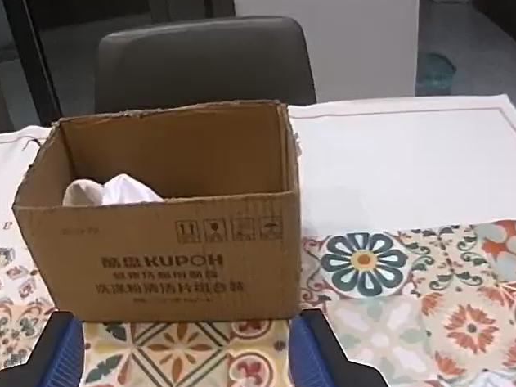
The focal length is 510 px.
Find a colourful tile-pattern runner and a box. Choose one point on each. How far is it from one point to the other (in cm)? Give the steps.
Colourful tile-pattern runner: at (506, 329), depth ≈ 38.6 cm
Box: at (216, 252), depth ≈ 39.8 cm
Offset across the image ≈ 28.4 cm
Depth offset = 39.8 - 38.6 = 1.2 cm
Straight-line distance = √(offset across the image² + depth offset²) = √(28.4² + 1.2²) = 28.4 cm
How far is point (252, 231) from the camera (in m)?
0.380
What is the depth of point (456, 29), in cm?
275.3
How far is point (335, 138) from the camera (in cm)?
67.7
